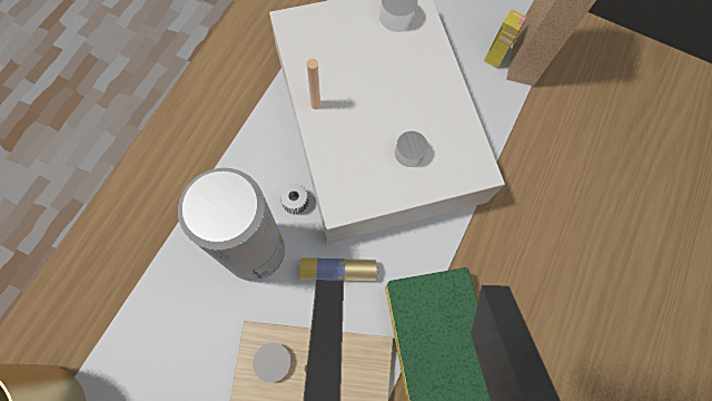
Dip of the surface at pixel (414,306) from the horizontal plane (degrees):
0 deg
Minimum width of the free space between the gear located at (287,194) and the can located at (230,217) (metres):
0.018 m
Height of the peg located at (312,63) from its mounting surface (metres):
0.061 m
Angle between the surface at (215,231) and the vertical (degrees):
90 deg
